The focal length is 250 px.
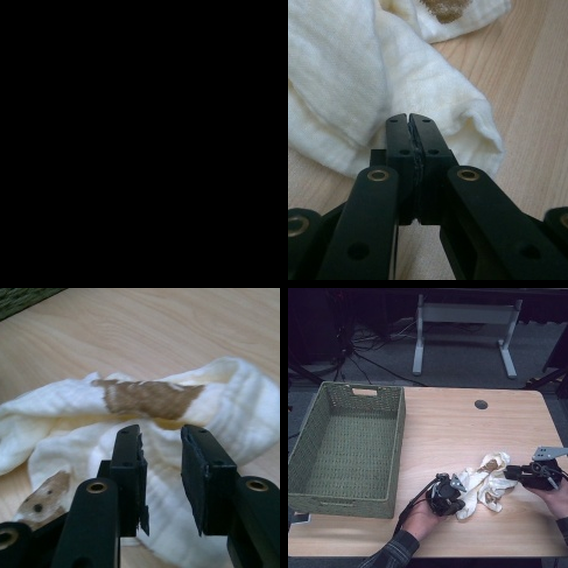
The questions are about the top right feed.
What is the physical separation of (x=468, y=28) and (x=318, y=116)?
100 millimetres

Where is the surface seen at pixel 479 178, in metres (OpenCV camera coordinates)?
(0.014, 0.010, 0.071)

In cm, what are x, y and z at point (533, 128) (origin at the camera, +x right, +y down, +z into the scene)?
(5.3, -0.6, 13.8)

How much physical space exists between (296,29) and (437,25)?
0.08 meters

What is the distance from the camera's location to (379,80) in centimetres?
7.6

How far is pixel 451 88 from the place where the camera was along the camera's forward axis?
0.10 m

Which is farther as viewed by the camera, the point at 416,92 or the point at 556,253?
the point at 416,92

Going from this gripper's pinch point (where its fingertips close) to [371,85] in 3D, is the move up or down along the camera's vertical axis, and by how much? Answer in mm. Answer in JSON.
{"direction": "up", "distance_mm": 19}

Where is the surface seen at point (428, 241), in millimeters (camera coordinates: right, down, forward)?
(0, 41, 104)

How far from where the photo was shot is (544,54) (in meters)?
0.16

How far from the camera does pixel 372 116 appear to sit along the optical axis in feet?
0.26

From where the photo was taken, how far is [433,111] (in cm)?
9.7

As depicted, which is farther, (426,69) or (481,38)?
(481,38)

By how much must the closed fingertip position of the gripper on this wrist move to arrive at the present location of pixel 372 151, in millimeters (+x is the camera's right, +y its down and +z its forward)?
(-11, 2, -30)

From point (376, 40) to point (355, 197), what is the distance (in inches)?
1.81

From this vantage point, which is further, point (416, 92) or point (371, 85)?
point (416, 92)

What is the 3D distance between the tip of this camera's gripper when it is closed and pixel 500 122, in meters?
0.05

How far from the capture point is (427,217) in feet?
0.26

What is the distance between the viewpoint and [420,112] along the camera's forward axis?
0.319ft

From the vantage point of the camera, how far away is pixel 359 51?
73 millimetres

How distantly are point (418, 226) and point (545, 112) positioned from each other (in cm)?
9.1

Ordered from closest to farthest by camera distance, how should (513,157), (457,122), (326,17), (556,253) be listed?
(556,253) < (326,17) < (457,122) < (513,157)

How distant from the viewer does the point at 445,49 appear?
0.14 m

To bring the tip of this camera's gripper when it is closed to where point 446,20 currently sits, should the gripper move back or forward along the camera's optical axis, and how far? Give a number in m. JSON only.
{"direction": "forward", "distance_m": 0.023}

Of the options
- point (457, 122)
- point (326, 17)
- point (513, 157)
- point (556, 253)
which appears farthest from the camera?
point (513, 157)
